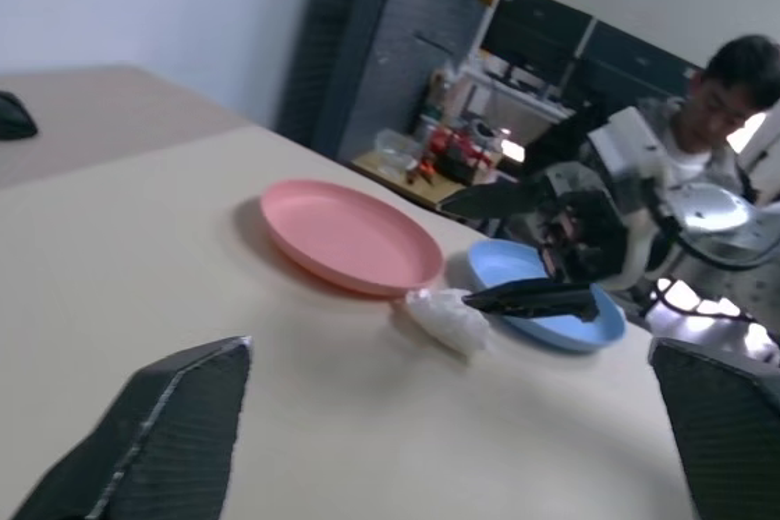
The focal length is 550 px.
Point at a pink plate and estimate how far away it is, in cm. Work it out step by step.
Position in the image: (339, 232)
Opposite edges: (262, 201), (436, 276)
Span in the image = sqrt((436 - 262)^2 + (276 - 201)^2) = 189 px
Physical span ≈ 18.2 cm
Depth = focal length * physical span / span in the image = 550 * 18.2 / 189 = 53.0 cm
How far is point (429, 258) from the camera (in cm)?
57.2
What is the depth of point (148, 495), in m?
0.064
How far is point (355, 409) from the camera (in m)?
0.367
